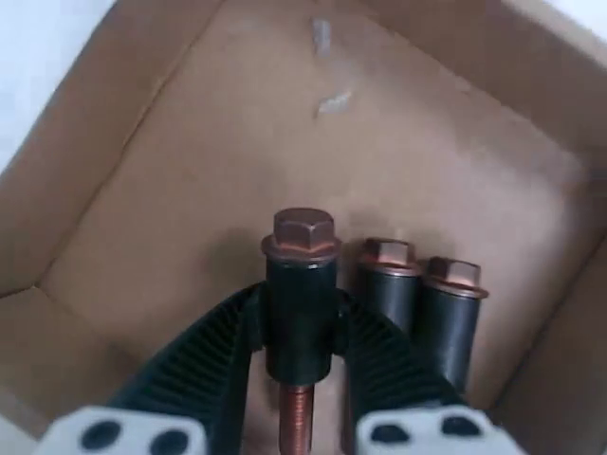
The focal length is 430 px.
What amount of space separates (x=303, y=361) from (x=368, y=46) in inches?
4.14

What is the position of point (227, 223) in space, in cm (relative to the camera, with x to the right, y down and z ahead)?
(-3.0, -0.1, 14.7)

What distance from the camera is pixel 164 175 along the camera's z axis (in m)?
0.148

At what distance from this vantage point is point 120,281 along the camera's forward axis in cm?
14.7

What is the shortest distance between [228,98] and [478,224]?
3.77 inches

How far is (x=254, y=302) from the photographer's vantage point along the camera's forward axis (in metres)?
0.116

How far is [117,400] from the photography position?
8.1 cm

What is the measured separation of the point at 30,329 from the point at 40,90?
0.079 metres

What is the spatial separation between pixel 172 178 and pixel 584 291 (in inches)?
5.55

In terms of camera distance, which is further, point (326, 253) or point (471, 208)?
point (471, 208)

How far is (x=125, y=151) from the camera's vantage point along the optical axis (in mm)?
149

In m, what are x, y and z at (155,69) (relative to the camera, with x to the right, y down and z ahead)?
(-0.052, -0.052, 0.142)

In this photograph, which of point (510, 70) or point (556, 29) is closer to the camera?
point (556, 29)

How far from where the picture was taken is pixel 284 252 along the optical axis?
110 mm

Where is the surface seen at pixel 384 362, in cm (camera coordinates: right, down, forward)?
(1.6, 3.0, 9.4)

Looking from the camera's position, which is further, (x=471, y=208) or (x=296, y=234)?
(x=471, y=208)

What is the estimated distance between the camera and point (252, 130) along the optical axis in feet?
0.484

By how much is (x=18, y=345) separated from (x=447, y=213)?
13.7 centimetres

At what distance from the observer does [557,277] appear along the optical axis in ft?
0.471

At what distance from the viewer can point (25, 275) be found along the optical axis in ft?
0.454

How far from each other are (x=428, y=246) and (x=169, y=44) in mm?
109
